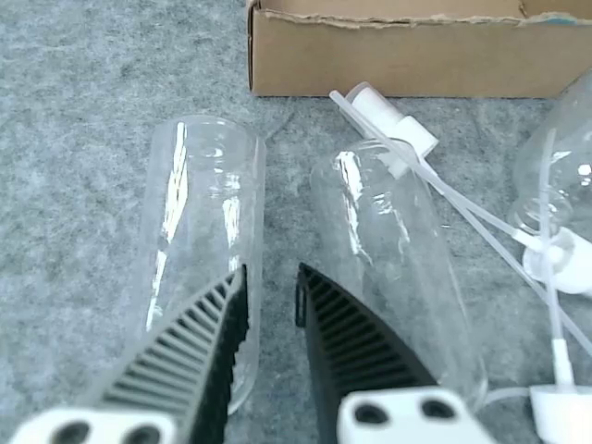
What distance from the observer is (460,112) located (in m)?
0.213

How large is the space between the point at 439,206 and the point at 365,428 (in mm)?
138

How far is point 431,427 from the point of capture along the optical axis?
75mm

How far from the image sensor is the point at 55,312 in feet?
0.552

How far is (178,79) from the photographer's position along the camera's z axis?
0.210 m

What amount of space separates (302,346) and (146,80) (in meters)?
0.149

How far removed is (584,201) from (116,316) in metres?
0.217

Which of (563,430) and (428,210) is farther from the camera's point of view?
(428,210)

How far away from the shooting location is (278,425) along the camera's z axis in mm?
158

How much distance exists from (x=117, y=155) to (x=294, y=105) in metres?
0.088

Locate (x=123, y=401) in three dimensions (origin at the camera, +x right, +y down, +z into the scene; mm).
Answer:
(-32, 33, 78)

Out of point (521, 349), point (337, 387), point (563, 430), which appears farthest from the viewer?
point (521, 349)

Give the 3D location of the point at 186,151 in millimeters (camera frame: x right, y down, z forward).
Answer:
(-46, -32, 180)

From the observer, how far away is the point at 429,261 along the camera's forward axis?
0.606ft

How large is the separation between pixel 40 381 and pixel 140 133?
0.369ft

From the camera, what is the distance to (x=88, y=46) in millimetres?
214

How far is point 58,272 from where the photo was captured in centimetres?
17.4

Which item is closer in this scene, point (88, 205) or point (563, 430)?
point (563, 430)

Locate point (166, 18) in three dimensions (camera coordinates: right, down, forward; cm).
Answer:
(-6.8, -10.9, 22.3)

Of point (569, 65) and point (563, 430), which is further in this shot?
point (569, 65)

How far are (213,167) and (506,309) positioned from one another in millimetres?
139

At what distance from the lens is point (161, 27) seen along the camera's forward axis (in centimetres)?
22.1

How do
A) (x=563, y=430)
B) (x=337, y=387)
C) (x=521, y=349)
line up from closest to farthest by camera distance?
(x=337, y=387) < (x=563, y=430) < (x=521, y=349)
